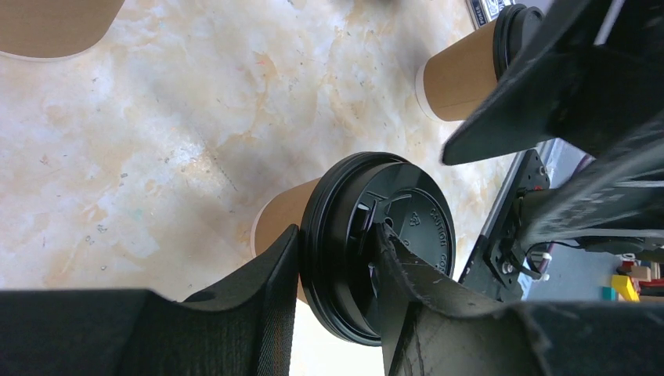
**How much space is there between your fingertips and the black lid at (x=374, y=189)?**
2.5 centimetres

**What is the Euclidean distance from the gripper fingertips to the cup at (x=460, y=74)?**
20.7 centimetres

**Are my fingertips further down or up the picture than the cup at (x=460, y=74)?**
down

